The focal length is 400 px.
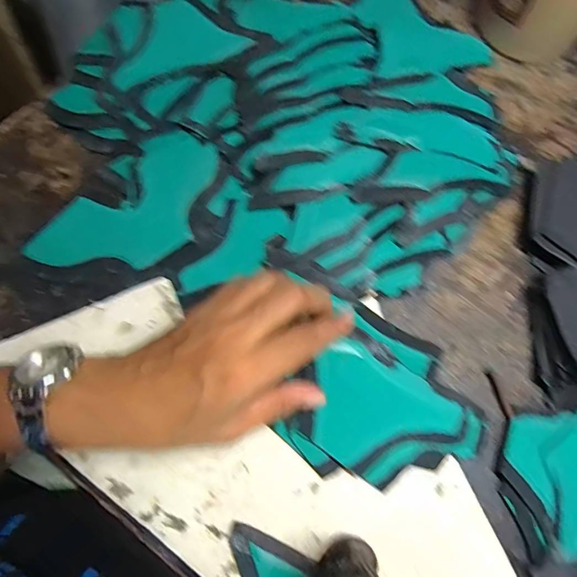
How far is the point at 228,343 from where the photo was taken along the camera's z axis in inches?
8.05

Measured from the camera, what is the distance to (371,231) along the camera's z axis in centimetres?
32.2

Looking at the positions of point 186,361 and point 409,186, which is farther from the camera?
point 409,186

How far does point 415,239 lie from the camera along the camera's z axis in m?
0.322

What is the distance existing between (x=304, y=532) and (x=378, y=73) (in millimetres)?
368

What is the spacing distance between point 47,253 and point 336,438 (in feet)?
0.853

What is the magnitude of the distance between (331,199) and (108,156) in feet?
0.639

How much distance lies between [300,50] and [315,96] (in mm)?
54

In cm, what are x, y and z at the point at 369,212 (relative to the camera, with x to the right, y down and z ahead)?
(6.6, -6.2, 32.3)

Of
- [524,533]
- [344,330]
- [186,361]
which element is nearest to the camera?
[186,361]

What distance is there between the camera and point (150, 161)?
13.26 inches

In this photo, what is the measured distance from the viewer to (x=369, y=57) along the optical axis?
35.7 cm

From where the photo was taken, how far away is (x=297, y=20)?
37.1 cm

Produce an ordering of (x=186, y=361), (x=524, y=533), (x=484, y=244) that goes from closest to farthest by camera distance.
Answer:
1. (x=186, y=361)
2. (x=524, y=533)
3. (x=484, y=244)

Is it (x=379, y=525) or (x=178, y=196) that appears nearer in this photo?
(x=379, y=525)

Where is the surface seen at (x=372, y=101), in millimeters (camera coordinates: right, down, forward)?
(72, -160, 338)

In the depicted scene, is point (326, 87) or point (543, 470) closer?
point (543, 470)

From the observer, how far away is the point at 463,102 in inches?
14.17

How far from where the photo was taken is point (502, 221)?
0.345 meters

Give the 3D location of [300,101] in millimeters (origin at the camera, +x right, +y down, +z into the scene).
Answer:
(11, -159, 336)

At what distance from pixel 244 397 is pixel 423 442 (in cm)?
13.7

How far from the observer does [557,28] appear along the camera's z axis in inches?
14.22

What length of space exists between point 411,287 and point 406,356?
0.070 m
